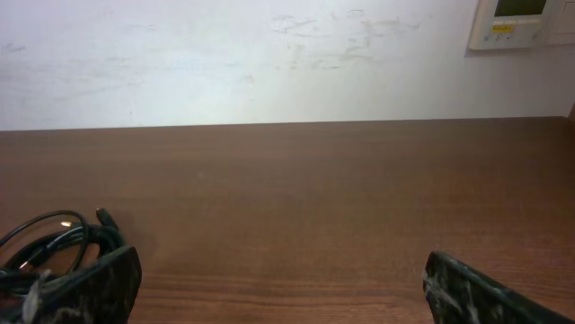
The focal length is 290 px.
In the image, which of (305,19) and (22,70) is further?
(22,70)

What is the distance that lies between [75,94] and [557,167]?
886mm

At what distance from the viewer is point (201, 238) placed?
0.344 m

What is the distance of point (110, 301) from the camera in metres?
0.078

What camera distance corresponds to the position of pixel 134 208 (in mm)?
398

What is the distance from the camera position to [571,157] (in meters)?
0.465

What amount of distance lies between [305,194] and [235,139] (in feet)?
0.717

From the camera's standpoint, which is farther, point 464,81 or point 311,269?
point 464,81

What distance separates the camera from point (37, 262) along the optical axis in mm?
312

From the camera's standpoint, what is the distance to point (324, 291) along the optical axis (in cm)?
27.7

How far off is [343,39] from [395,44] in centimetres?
9.9

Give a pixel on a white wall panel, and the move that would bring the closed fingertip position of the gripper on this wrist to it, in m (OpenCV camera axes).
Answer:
(521,22), offset (0.421, -0.279, 0.418)

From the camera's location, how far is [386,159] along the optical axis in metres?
0.481

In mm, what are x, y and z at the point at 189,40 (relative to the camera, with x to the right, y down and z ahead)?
(-181, -226, 549)

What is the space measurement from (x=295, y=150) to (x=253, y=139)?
0.300 ft

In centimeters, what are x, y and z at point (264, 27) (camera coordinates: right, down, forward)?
(-3.7, -24.5, 53.5)

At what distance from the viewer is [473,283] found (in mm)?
73

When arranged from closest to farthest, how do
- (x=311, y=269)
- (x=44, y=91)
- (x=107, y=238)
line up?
(x=311, y=269), (x=107, y=238), (x=44, y=91)
